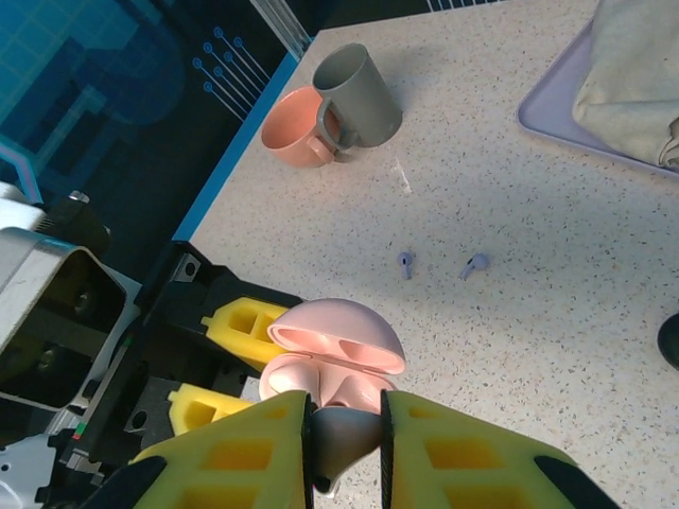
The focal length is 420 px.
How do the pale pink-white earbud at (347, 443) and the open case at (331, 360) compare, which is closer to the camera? the pale pink-white earbud
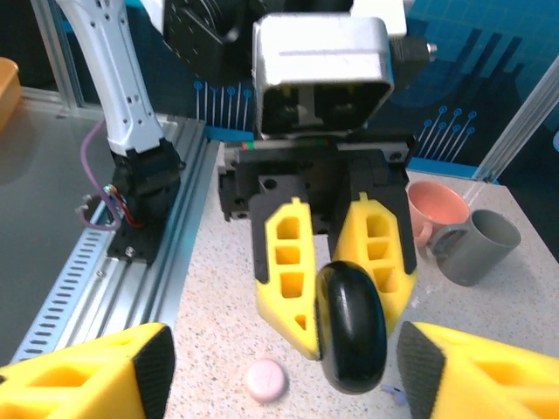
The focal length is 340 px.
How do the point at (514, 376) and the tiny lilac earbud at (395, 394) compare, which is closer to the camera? the point at (514, 376)
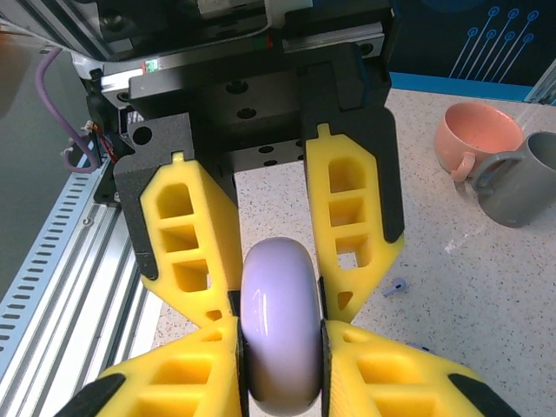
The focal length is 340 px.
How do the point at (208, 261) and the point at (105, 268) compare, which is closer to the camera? the point at (208, 261)
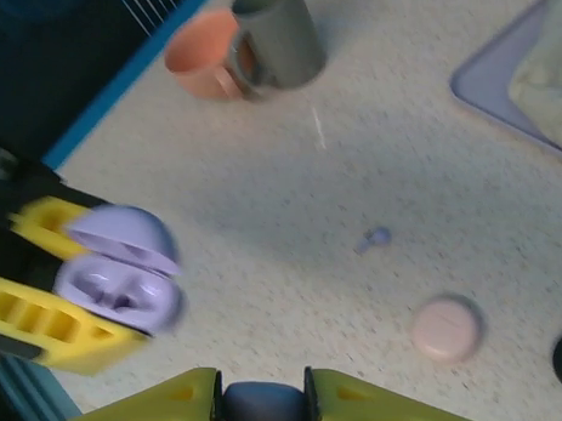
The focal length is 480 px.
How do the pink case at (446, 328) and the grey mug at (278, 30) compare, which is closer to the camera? the pink case
